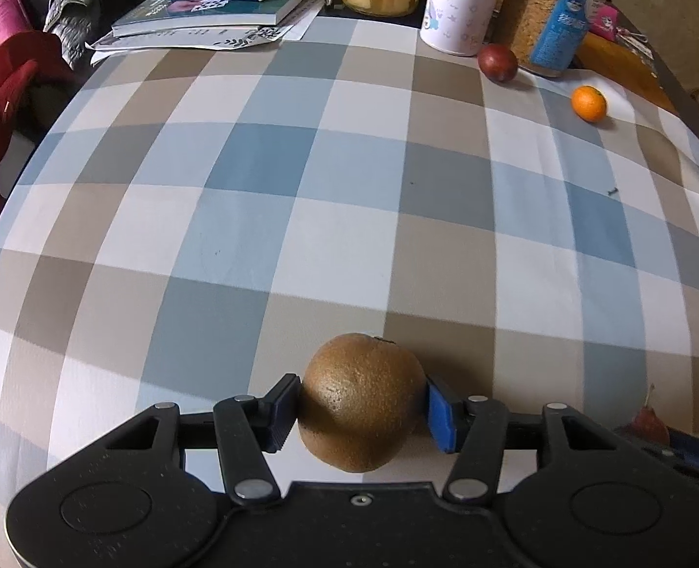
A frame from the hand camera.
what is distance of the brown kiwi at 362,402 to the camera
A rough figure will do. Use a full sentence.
From the lens, the brown kiwi at 362,402 is about 12 centimetres away.
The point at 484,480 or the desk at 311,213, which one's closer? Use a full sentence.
Comparing the desk at 311,213 and the point at 484,480, the smaller distance from the camera belongs to the point at 484,480.
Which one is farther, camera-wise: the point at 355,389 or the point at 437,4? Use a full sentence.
Of the point at 355,389 and the point at 437,4, the one with the larger depth is the point at 437,4.
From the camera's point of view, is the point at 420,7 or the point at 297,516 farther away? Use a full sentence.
As for the point at 297,516 and the point at 420,7, the farther away is the point at 420,7.
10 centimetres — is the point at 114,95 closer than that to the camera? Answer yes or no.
No.
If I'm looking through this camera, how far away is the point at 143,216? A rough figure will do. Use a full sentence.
The point at 143,216 has a depth from the camera of 21 centimetres.
